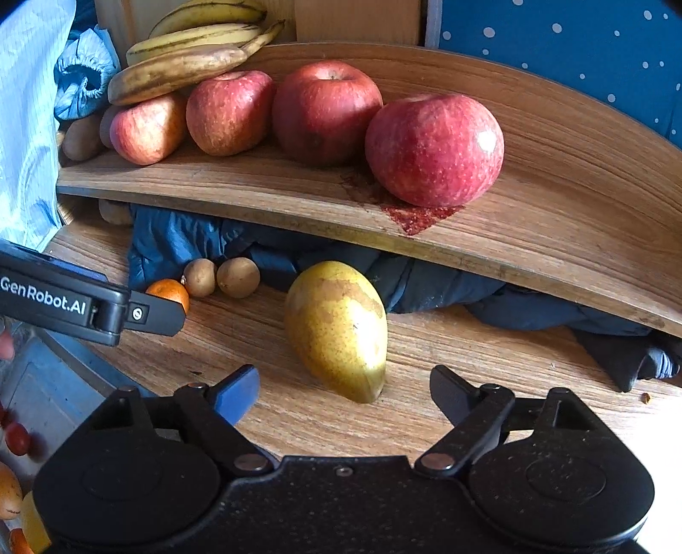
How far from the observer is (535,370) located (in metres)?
0.168

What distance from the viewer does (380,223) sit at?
0.493ft

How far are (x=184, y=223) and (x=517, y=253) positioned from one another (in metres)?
0.200

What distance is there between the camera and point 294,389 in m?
0.169

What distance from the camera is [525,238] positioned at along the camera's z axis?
0.471ft

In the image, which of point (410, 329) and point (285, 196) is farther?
point (410, 329)

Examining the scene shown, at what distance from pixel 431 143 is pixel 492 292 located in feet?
0.303

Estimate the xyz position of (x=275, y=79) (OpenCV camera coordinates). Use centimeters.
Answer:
(-4.9, -15.3, 18.6)

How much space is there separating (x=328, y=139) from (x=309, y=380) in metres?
0.131

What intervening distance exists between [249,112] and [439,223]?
12.9 centimetres

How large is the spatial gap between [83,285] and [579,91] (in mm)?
289

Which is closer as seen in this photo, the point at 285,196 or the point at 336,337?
the point at 336,337

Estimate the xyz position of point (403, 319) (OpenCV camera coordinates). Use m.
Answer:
(0.036, 0.016, 0.194)

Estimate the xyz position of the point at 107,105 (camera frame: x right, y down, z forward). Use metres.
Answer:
(-0.244, -0.193, 0.214)

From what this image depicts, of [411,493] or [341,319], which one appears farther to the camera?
[341,319]

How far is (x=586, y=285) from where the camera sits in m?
0.125

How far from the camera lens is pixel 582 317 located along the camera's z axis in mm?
161

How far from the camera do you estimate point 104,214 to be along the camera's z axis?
25.1 centimetres

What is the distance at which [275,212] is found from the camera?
0.160 m

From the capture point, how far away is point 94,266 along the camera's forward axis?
230 mm

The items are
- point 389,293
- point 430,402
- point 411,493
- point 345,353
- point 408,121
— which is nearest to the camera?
point 411,493

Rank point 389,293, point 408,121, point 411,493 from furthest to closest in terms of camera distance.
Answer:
point 389,293, point 408,121, point 411,493

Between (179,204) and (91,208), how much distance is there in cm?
23.8
